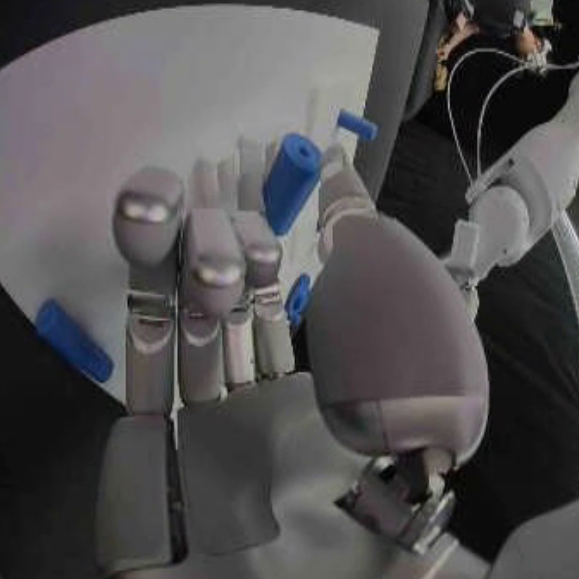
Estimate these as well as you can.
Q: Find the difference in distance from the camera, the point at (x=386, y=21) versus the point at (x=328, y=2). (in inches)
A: 3.5
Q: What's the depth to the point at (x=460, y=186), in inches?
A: 65.9
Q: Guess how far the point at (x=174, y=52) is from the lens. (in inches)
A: 3.0
